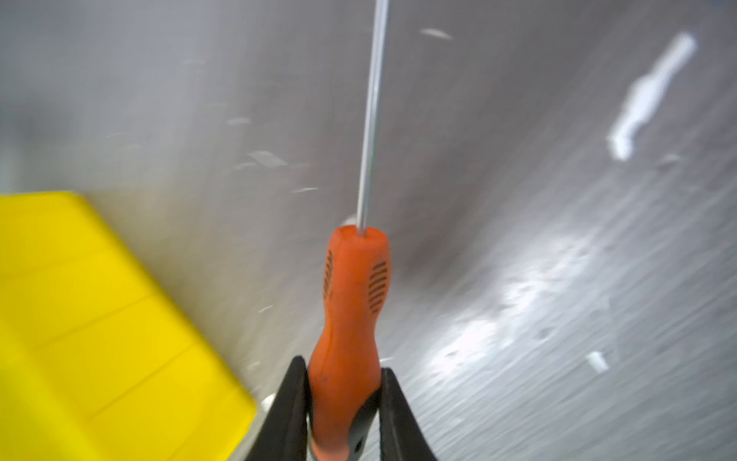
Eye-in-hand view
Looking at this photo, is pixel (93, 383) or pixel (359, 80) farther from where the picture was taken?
Pixel (93, 383).

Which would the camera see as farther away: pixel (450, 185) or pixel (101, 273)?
Pixel (101, 273).

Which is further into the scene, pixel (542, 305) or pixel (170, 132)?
Pixel (170, 132).

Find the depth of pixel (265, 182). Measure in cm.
14.0 cm.

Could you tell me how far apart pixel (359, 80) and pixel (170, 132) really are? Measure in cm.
12.3 cm.

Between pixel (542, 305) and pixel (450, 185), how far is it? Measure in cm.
6.0 cm.

